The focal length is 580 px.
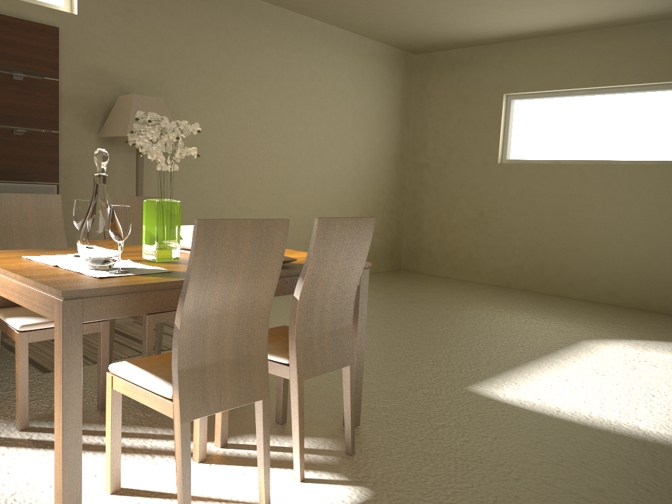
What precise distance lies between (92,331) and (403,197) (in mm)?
5934

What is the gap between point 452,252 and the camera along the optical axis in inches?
305

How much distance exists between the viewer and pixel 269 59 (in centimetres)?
615

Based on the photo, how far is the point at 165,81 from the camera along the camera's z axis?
5.30 meters

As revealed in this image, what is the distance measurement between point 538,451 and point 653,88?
197 inches

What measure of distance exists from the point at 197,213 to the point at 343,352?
366 centimetres

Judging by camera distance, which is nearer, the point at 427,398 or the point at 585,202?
the point at 427,398

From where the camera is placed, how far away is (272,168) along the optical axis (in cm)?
635

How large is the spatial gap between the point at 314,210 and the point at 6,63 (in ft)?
11.5

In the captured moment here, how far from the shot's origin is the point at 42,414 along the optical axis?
8.95ft

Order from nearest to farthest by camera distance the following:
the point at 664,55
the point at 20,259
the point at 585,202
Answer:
the point at 20,259 < the point at 664,55 < the point at 585,202

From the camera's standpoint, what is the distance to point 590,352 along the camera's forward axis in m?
4.38

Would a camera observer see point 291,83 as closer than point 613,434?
No

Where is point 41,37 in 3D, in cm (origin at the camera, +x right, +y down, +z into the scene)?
(-226, -165, 445)

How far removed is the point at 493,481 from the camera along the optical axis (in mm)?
2318

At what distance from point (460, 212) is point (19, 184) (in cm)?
523

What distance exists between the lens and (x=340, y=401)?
310 cm

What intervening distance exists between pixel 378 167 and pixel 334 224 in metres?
5.65

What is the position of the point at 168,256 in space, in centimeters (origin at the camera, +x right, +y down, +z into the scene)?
(-69, 2, 239)

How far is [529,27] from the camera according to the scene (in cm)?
644

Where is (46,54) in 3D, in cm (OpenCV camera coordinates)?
(-224, -153, 449)

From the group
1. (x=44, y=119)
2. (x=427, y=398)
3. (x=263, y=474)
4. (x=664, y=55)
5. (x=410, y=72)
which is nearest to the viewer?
(x=263, y=474)

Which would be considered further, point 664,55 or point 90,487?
point 664,55
